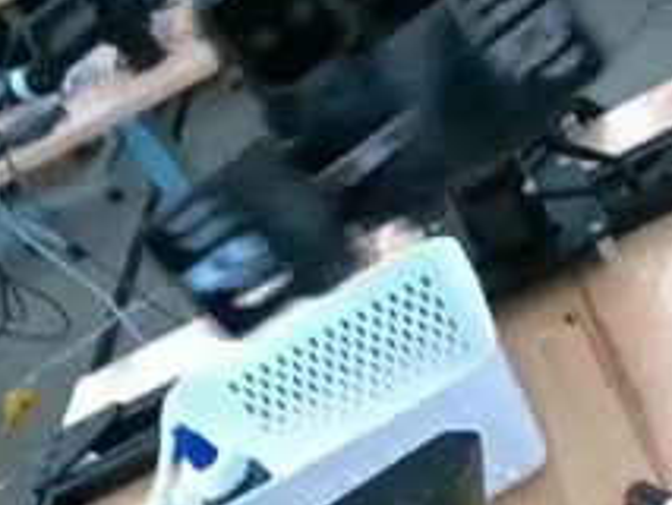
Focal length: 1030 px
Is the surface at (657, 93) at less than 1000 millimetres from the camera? yes
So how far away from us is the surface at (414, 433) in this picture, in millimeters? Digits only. 504
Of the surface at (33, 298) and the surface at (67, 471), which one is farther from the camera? surface at (33, 298)
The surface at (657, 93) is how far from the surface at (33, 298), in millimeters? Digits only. 3124
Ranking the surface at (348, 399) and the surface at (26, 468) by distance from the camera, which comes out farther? surface at (26, 468)
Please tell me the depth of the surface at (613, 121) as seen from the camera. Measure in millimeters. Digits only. 809
